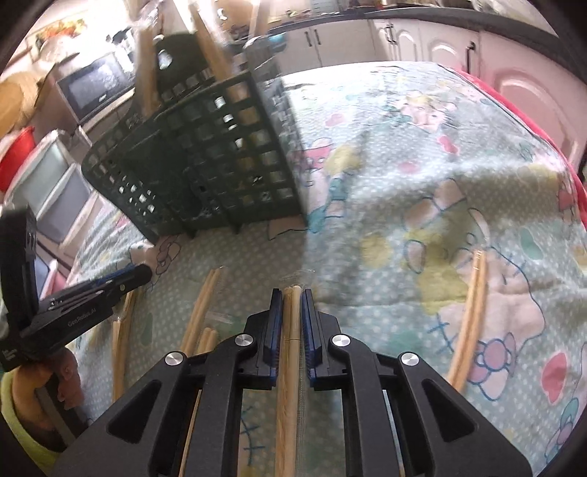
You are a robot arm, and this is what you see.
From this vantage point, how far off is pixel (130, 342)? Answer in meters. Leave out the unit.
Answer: 0.141
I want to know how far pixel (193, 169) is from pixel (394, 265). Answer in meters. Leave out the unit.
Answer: 0.136
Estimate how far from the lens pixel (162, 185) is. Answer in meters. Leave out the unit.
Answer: 0.143
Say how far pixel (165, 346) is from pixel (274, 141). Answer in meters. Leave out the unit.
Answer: 0.153
